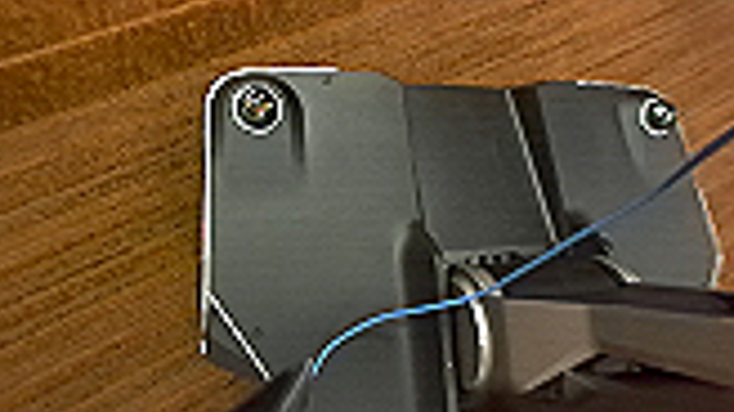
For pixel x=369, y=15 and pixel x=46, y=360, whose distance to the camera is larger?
When pixel x=369, y=15 and pixel x=46, y=360 are compared by camera distance, the farther is pixel x=369, y=15.
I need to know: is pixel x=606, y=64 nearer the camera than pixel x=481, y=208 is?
nope
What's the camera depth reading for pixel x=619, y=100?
The depth of pixel x=619, y=100 is 576 millimetres.
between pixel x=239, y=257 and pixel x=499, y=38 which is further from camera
Between pixel x=239, y=257 and pixel x=499, y=38, the greater distance from the camera belongs to pixel x=499, y=38.
